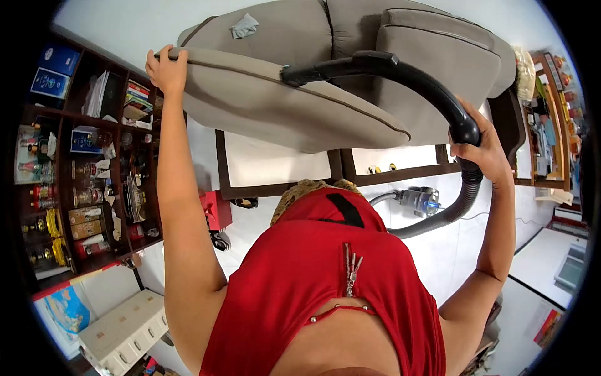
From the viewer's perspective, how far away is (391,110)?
2.308ft

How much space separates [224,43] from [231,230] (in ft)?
4.415

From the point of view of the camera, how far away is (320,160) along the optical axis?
1.180m

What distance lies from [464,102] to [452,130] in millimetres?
48

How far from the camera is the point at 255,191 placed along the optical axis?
1.237 metres

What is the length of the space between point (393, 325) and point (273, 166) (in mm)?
1078

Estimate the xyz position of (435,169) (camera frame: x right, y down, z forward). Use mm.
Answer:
(953, -57, 1119)

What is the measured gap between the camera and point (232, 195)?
1.262 m

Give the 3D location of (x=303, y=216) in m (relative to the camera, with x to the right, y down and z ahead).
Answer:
(0.004, 0.077, 0.383)

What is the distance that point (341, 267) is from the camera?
241 mm

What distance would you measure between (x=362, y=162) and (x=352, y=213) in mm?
897

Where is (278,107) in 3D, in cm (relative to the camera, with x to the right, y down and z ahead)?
(-5.7, -18.0, 47.3)

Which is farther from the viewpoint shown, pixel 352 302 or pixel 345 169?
pixel 345 169

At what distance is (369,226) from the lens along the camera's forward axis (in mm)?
342

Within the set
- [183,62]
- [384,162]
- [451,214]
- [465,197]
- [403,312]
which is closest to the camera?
[403,312]

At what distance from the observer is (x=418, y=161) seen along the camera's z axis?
1.136 metres

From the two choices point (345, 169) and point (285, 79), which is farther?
point (345, 169)

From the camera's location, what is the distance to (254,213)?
4.760 ft

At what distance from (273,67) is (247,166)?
86.0 centimetres

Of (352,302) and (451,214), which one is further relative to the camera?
(451,214)

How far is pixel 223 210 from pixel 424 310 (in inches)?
53.71

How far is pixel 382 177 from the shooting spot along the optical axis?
3.913 ft

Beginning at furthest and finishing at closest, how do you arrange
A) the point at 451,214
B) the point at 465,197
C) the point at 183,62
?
the point at 451,214, the point at 183,62, the point at 465,197
